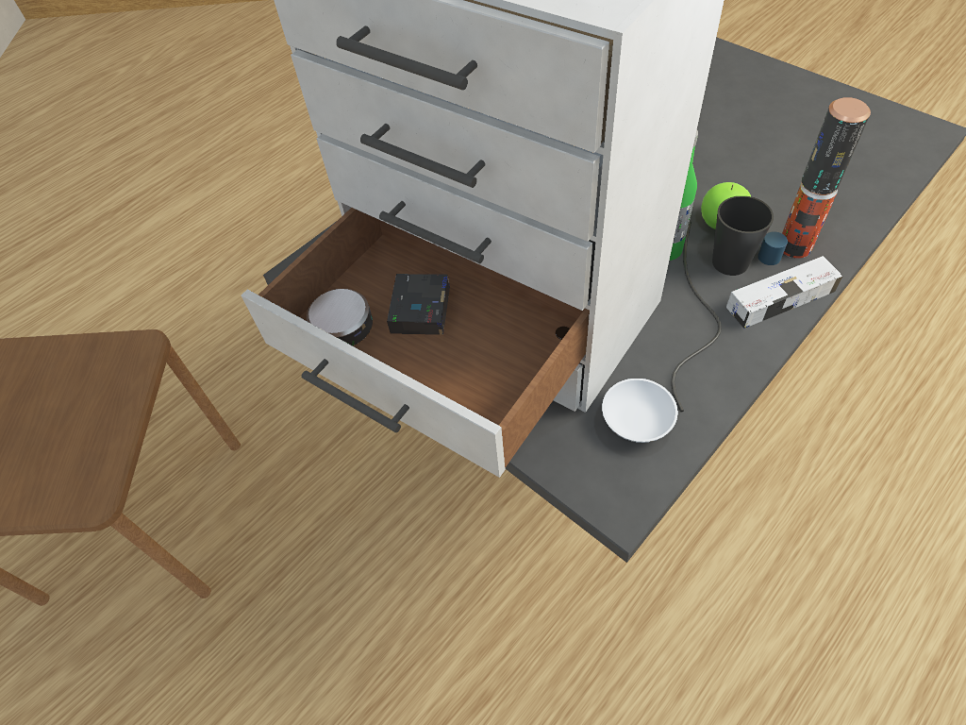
- camera range to point (434, 707) (inches): 57.0
- the can at pixel (806, 222) distance from viewpoint (inches): 43.2
- the bowl at pixel (640, 410) to point (419, 439) straight line (inches): 35.5
- the box at pixel (419, 304) camera depth (inches): 37.8
- distance between the box at pixel (419, 304) and the can at pixel (806, 222) (inches): 24.3
